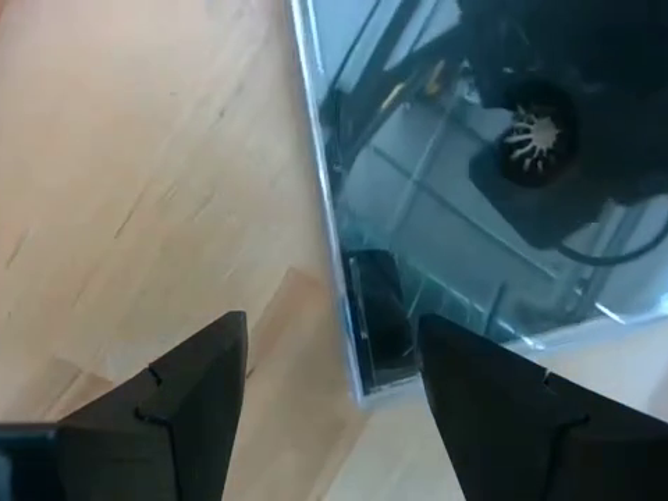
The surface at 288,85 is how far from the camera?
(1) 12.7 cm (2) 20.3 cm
1

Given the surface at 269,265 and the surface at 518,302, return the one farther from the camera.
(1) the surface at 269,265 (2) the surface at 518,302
2

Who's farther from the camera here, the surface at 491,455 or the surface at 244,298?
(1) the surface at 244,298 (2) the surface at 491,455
1

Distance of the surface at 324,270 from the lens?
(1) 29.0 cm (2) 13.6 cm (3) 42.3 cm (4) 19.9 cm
2

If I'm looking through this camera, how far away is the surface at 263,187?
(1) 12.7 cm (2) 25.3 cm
1

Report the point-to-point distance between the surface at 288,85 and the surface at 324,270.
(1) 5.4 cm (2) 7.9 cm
1

